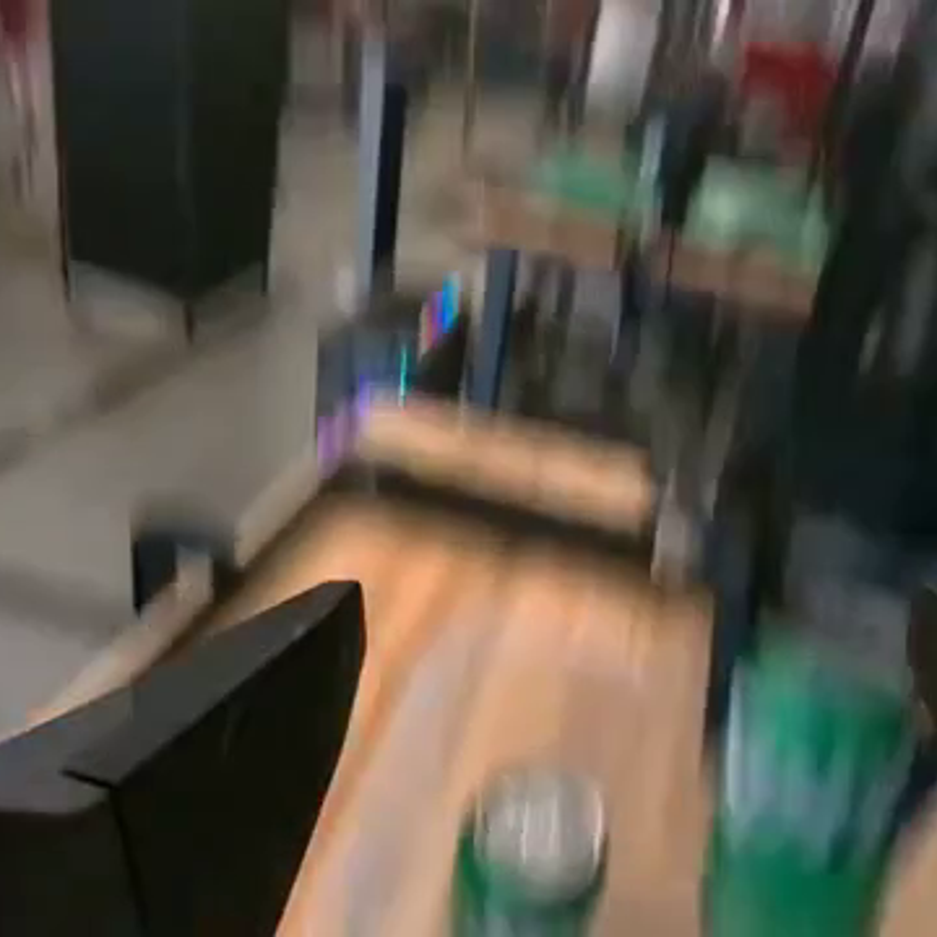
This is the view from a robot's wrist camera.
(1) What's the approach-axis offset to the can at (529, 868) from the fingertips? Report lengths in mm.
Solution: 162 mm
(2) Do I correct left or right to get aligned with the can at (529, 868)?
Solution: left
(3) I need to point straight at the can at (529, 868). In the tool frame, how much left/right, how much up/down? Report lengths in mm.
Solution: left: 28 mm, down: 203 mm
